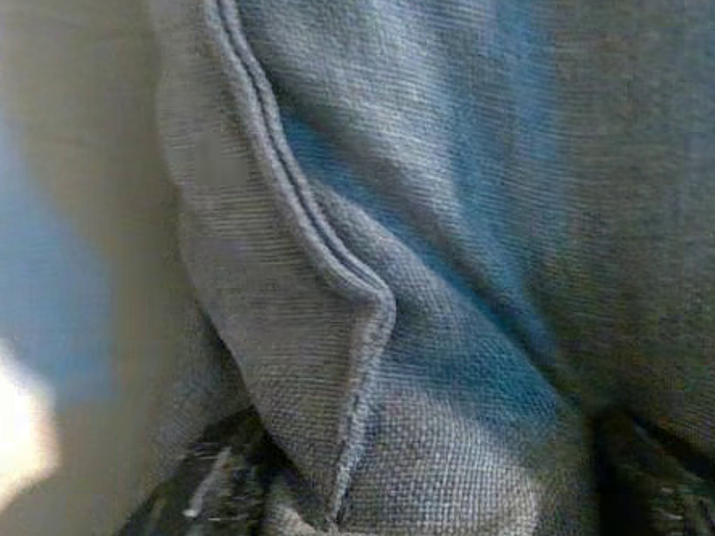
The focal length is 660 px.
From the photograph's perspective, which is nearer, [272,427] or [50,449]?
[272,427]

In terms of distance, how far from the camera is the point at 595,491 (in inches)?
3.60

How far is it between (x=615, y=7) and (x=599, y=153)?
0.018 meters

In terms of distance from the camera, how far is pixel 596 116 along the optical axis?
0.093m

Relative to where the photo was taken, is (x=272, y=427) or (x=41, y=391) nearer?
(x=272, y=427)

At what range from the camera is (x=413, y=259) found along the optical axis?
3.37 inches

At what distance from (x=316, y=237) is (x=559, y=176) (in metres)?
0.037

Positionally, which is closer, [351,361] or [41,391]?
[351,361]

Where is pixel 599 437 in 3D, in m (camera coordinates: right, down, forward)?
(0.034, 0.024, 0.095)

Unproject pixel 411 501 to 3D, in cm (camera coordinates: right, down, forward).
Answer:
(0.7, 2.9, 8.1)

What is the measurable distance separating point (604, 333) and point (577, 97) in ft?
0.110

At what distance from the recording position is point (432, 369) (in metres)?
0.087

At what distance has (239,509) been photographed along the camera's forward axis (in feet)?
0.256

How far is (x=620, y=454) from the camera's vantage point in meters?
0.090

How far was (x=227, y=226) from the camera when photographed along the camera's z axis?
0.287 ft

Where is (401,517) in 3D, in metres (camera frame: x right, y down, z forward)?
(0.005, 0.031, 0.080)

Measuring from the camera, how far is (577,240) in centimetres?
9.6

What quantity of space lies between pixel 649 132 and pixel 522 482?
4.8cm

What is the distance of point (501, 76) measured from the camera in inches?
3.62

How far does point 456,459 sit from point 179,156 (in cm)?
5.4

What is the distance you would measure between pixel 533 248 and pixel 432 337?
22mm
